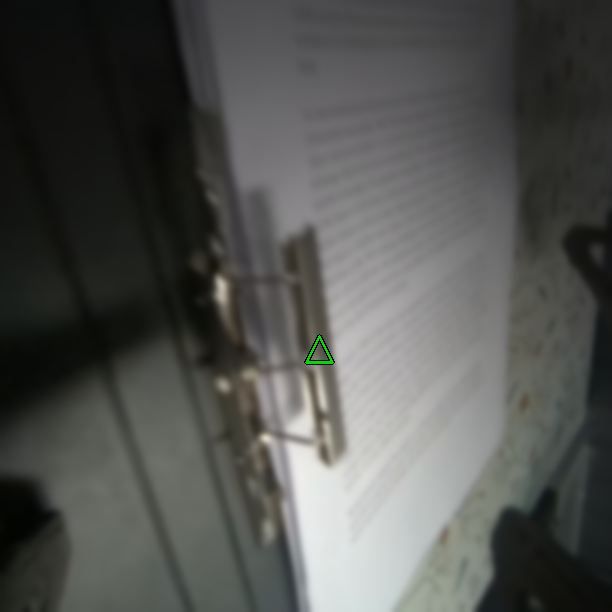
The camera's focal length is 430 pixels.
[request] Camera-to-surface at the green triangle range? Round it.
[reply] About 14 cm
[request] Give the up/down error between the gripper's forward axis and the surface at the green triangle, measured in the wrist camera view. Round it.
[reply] Up: 1 cm
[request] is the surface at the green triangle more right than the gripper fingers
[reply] Yes
